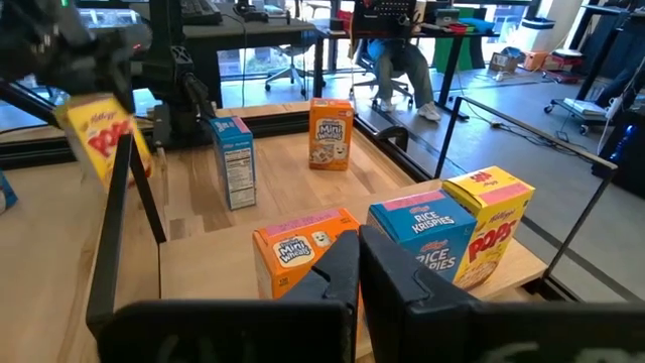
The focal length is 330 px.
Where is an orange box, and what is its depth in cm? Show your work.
Location: (333, 111)
Opposite edges: (328, 168), (332, 100)
Apparent span = sqrt((332 - 328)^2 + (168 - 100)^2) = 68 px
True span ≈ 12.4 cm
Depth = focal length * true span / apparent span = 330 * 12.4 / 68 = 60.2 cm
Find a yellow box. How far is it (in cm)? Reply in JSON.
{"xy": [93, 117], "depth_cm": 39.8}
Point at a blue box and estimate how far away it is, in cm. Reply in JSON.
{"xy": [424, 221], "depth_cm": 23.9}
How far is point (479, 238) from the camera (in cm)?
27.8
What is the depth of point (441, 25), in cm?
278.3
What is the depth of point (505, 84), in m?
4.17
